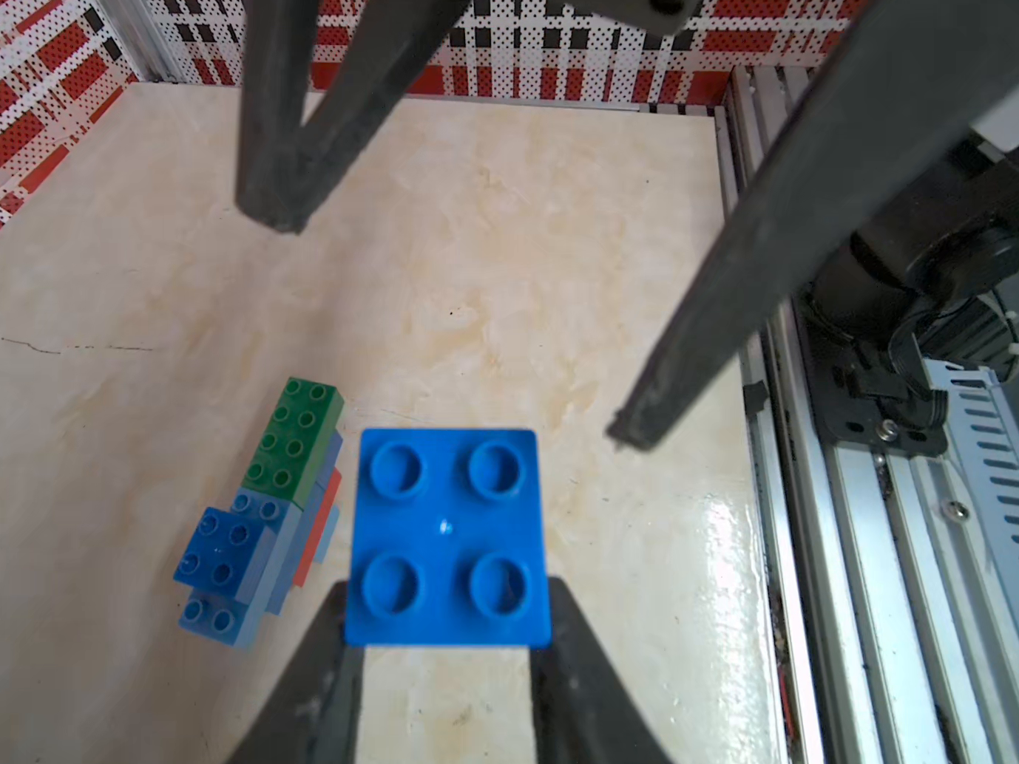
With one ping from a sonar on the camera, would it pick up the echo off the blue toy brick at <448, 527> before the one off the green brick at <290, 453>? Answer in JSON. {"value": "yes"}
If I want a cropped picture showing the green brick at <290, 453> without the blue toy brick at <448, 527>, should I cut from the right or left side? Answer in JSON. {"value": "right"}
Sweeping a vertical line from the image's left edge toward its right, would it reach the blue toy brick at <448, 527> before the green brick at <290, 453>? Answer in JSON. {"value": "no"}
